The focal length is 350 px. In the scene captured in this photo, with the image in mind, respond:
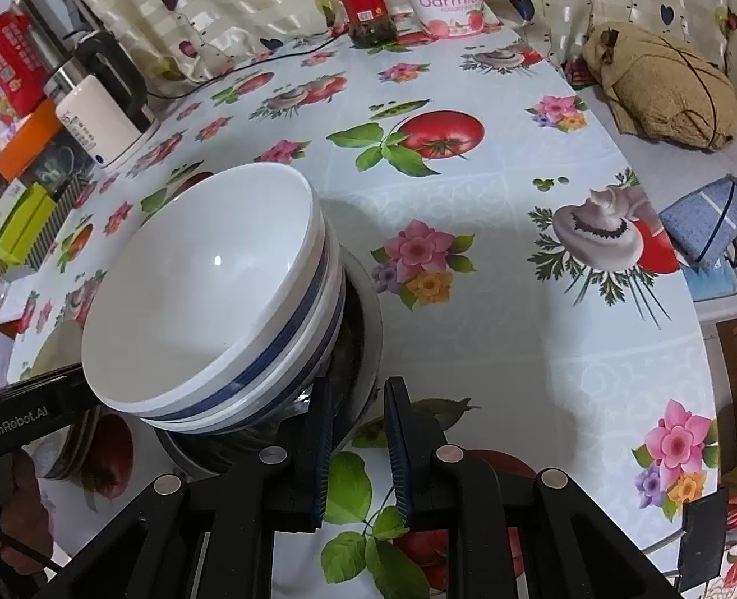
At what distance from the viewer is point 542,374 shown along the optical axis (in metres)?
0.141

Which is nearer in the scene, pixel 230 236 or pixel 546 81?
pixel 230 236

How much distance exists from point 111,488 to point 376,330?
22.6 centimetres

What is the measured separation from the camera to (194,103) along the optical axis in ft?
1.564

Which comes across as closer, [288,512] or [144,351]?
[288,512]

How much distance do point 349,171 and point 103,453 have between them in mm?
288

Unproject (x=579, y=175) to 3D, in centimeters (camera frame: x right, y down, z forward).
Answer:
(13.9, -8.0, 18.4)

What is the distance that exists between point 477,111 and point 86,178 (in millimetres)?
723

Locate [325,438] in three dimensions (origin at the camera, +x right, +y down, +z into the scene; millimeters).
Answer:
(-11, 37, 85)

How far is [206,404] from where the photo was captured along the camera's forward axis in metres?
0.086

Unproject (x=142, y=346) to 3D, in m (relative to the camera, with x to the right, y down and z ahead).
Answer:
(-0.098, 0.021, 0.126)

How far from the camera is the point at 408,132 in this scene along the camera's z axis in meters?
0.249

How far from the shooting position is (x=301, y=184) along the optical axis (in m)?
0.116

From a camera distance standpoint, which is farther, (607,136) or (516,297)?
(607,136)

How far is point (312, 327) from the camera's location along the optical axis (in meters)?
0.100

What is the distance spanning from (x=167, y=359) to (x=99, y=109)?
1.775 feet

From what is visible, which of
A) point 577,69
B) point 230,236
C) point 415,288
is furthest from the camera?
point 577,69

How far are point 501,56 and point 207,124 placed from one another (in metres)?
0.380

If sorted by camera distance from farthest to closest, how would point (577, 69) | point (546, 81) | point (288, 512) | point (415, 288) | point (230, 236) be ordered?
point (577, 69) → point (546, 81) → point (415, 288) → point (230, 236) → point (288, 512)

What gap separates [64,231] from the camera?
0.420 m

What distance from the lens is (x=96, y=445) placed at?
0.621ft

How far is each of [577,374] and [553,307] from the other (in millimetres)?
36

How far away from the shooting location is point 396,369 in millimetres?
162
